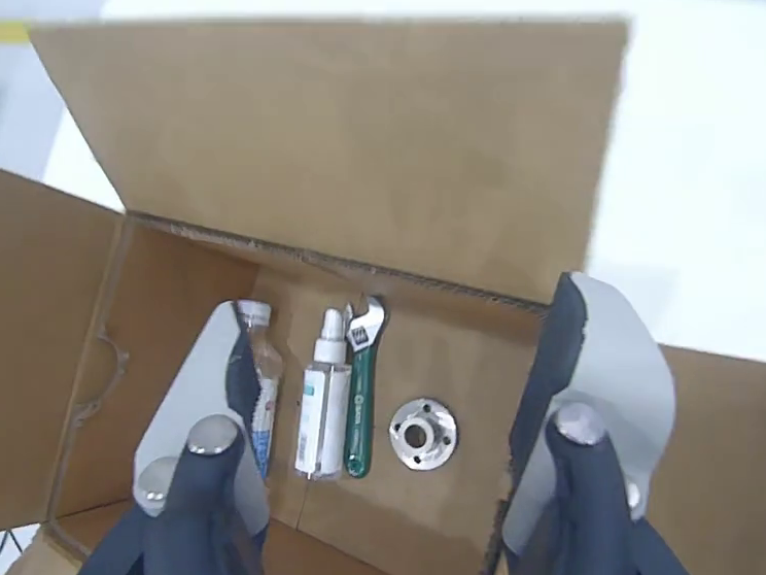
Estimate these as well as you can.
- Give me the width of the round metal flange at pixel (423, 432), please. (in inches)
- about 2.3 in
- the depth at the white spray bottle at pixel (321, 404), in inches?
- about 16.0 in
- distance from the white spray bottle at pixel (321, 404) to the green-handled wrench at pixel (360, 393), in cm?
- about 3.7 cm
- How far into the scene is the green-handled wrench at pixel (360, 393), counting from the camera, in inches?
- about 16.8 in
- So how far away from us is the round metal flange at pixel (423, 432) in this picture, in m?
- about 0.410 m
